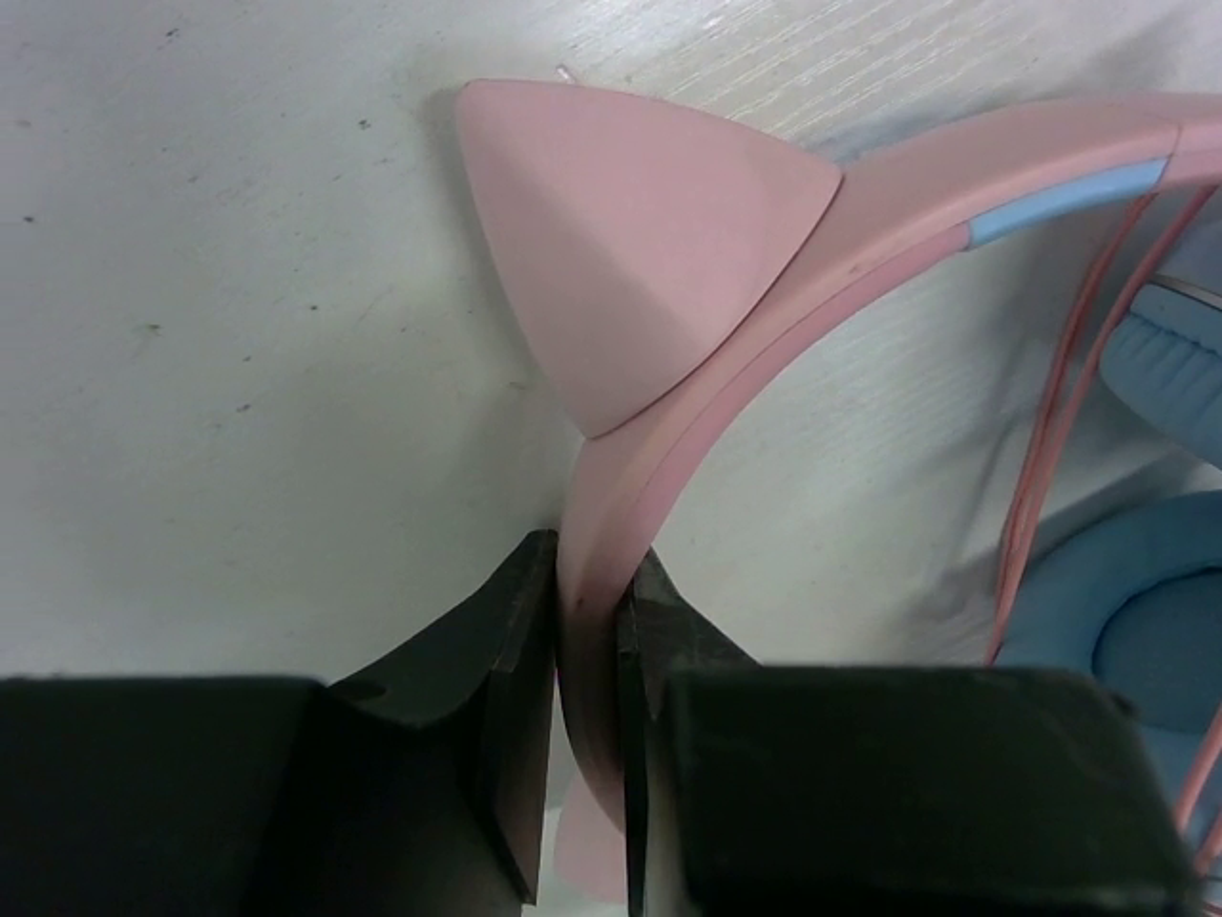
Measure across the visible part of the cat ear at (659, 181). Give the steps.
Actual span ≈ 4.0 cm
Opposite edges: (500, 282), (746, 127)
Span in the image = √((746 - 500)² + (282 - 127)²) = 291 px
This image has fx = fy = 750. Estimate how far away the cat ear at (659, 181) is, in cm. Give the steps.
Depth = focal length × actual span / span in the image = 750 × 4.0 / 291 = 10.3 cm
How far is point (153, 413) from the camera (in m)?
0.12
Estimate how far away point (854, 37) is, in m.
0.11
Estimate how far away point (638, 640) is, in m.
0.09
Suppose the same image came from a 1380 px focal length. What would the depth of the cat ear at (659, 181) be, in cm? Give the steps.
Depth = focal length × actual span / span in the image = 1380 × 4.0 / 291 = 19.0 cm
